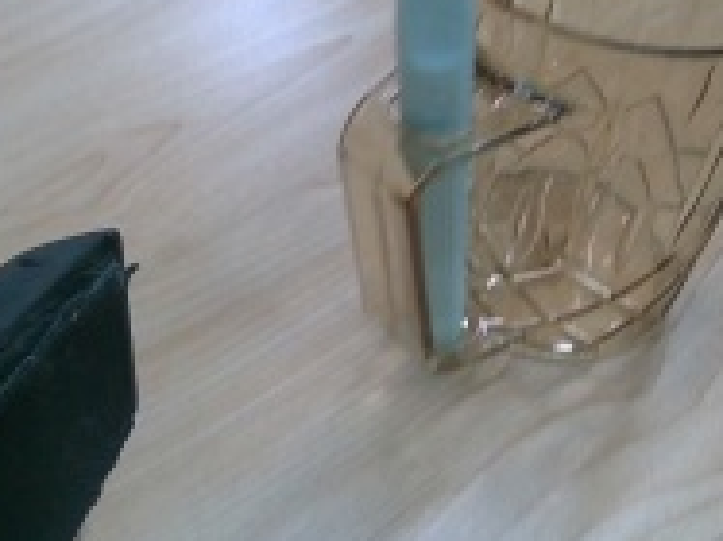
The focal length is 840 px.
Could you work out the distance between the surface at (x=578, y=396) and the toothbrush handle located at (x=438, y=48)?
Approximately 11.4 cm.
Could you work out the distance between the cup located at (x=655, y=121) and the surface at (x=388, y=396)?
Approximately 9.6 cm.
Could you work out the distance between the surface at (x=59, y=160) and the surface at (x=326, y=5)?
Approximately 11.7 cm.
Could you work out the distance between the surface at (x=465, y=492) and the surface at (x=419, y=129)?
Approximately 9.3 cm.
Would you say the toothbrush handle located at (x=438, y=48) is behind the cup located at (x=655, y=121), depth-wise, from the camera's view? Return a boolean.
False
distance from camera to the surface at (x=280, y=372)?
That's 21.4 cm.
